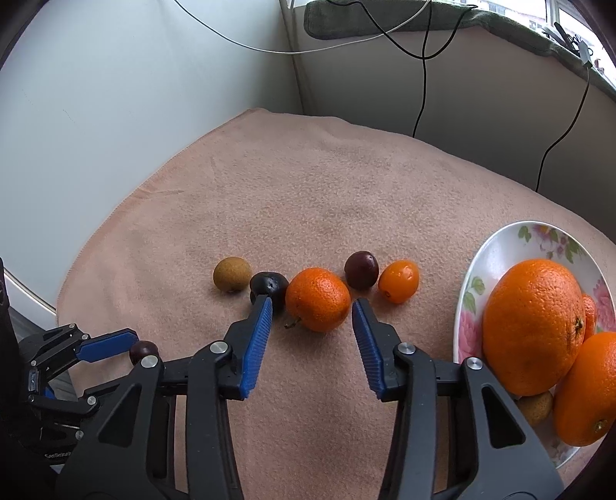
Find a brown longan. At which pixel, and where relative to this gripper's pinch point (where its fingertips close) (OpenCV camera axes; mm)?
(232, 273), offset (-52, -16, 22)

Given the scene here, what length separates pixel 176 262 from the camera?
0.185 m

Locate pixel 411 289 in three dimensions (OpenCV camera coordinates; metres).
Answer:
(0.060, 0.028, 0.128)

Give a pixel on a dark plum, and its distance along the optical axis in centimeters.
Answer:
(268, 287), 13.7 centimeters

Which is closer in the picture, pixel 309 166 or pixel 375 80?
pixel 309 166

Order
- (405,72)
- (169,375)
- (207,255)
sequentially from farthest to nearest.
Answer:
1. (405,72)
2. (207,255)
3. (169,375)

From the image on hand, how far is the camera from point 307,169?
231 millimetres

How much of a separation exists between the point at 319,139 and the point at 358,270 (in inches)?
7.29

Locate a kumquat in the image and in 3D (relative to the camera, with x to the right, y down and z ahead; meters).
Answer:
(399, 281), at (0.052, 0.022, 0.128)

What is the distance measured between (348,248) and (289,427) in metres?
0.125

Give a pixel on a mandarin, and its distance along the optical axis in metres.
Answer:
(318, 299), 0.117 metres

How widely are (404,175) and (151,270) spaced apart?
0.254 meters

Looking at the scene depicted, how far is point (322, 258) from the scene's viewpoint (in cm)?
16.7

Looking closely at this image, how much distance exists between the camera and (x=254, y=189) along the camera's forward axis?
0.226 m

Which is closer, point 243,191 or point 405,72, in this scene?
point 243,191

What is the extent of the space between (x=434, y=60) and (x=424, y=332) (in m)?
0.360

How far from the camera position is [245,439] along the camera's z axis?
97mm

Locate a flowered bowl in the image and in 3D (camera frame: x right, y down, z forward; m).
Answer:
[497,254], at (0.119, 0.007, 0.115)

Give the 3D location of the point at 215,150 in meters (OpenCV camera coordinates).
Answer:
(-0.130, -0.127, 0.294)

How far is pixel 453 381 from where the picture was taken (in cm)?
6.0

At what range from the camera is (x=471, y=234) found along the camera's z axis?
15.5 centimetres

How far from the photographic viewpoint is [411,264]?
134 millimetres
